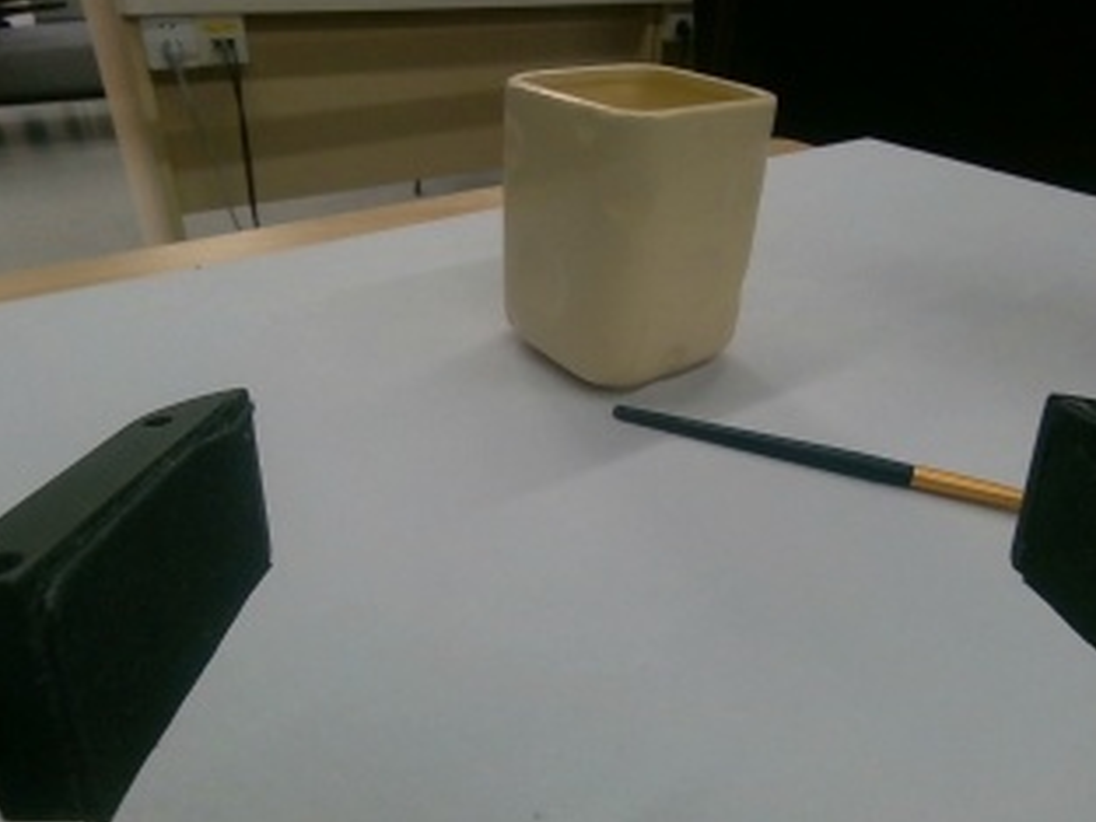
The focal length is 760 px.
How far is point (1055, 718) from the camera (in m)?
0.191
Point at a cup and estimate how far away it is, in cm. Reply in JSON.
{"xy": [635, 138], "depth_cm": 25.2}
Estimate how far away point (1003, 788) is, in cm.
17.6
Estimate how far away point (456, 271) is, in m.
0.415
